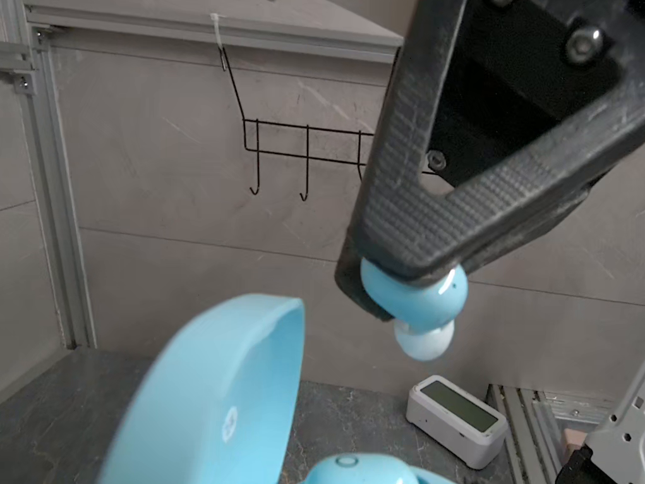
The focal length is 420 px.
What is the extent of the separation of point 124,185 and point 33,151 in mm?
125

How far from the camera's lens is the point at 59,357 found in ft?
2.42

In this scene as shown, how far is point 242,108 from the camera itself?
645mm

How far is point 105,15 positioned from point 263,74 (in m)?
0.21

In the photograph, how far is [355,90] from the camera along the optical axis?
1.970 feet

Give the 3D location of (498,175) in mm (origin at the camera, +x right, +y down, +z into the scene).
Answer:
(34, -12, 78)

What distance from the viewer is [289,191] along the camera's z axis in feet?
2.19

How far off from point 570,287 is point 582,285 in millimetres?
18

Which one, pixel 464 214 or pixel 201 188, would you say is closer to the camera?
pixel 464 214

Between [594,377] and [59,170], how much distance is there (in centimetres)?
92.0

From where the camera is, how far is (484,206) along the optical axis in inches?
3.00

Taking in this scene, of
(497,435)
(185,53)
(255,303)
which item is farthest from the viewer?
(185,53)

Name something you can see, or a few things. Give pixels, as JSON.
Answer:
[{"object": "open charging case", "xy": [196, 473]}]

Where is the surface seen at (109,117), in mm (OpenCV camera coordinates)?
(-309, -170, 698)

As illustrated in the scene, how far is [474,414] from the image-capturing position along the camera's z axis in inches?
21.84

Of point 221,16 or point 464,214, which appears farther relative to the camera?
point 221,16

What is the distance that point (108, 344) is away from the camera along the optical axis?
2.718 feet

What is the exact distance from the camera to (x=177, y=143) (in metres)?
0.69
